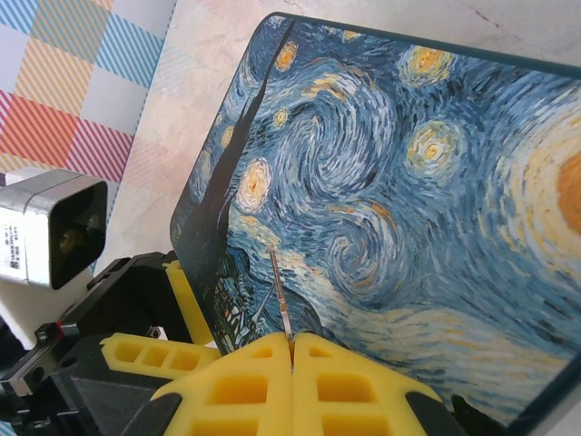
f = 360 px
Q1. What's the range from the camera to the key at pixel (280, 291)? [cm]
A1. 11.9 centimetres

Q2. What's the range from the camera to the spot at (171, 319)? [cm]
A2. 20.8 centimetres

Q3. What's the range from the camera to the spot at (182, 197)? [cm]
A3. 19.4 centimetres

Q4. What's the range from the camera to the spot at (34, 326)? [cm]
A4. 15.4 centimetres

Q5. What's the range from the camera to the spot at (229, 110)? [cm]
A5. 17.1 centimetres

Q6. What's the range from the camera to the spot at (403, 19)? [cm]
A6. 20.1 centimetres

